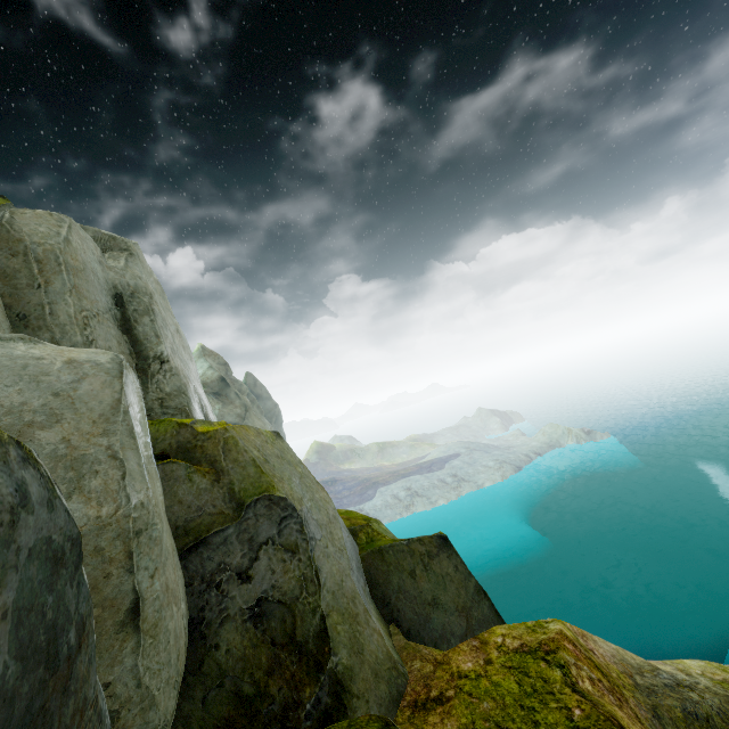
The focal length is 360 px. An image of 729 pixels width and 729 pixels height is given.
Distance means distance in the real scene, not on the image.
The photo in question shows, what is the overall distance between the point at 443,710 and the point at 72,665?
8.25 metres

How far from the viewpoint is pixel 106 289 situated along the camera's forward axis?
11.3 m

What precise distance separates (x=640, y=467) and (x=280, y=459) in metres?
64.1

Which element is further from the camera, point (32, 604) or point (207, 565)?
point (207, 565)

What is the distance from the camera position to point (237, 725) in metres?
5.98

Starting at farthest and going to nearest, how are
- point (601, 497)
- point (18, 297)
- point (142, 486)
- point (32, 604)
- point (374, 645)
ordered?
point (601, 497)
point (18, 297)
point (374, 645)
point (142, 486)
point (32, 604)

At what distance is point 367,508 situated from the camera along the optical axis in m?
51.3

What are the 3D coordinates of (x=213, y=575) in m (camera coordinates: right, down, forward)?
(-3.00, 4.20, 7.24)

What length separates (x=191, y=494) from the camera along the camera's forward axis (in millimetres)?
7664

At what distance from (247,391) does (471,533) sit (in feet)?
138

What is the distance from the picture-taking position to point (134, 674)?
3.87m

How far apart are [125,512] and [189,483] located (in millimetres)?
4051

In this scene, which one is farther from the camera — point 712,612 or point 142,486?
point 712,612

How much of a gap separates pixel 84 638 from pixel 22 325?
10.1 metres

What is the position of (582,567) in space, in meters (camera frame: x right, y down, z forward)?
(23.71, 22.10, 39.62)

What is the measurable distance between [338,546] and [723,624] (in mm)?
40537

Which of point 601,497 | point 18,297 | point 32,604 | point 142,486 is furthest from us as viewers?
point 601,497

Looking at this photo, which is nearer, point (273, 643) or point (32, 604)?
point (32, 604)

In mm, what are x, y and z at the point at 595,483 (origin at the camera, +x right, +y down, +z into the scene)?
(36130, 18645, 57094)

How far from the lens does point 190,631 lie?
6.58 m

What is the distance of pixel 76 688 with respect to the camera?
119 cm

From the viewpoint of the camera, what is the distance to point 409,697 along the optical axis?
7.30 metres

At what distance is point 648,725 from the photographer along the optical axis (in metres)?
7.16
